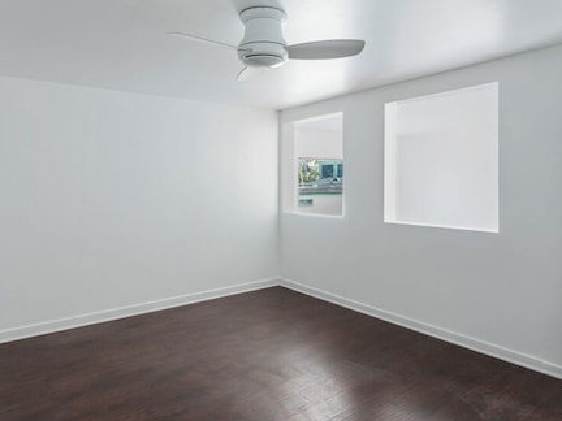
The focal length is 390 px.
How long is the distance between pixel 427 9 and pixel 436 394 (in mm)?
2446

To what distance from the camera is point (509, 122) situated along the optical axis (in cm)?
304

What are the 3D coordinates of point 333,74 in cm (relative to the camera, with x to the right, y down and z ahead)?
(49, -126, 352)

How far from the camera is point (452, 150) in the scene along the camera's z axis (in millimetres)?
7207

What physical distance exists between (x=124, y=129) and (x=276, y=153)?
205cm

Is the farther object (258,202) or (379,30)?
(258,202)

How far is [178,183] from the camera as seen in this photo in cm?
464

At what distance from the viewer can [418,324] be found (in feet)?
12.4

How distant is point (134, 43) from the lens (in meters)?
2.73

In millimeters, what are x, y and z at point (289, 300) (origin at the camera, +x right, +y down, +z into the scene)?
(109, 1098, 4826)

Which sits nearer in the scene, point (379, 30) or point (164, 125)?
point (379, 30)

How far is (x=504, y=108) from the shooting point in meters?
3.05

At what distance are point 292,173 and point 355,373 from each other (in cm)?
308

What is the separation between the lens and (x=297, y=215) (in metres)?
5.25

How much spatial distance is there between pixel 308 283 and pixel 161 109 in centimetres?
280

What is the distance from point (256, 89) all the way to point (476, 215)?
507cm

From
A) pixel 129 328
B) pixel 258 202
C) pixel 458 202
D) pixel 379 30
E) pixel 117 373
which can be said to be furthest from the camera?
pixel 458 202

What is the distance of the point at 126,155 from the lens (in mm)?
4271

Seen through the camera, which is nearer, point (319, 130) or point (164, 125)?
point (164, 125)

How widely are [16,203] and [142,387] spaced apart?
2.20 m

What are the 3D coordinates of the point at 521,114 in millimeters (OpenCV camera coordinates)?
(1878, -751, 2962)

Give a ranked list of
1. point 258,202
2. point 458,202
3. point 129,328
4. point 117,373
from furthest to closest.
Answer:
point 458,202
point 258,202
point 129,328
point 117,373

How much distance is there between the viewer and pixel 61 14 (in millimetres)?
2246
